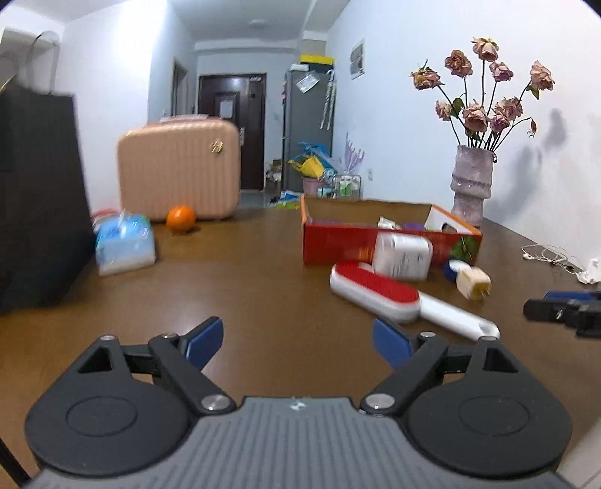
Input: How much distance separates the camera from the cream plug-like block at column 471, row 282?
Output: 35.7 centimeters
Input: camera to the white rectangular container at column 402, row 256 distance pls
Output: 39.3 centimeters
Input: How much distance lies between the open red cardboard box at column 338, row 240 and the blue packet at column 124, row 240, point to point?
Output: 34.7 centimeters
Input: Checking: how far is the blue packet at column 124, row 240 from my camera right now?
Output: 39.3 centimeters
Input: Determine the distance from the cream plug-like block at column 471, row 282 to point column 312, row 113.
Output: 308.5 centimeters
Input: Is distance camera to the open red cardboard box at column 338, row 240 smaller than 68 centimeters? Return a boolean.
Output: true
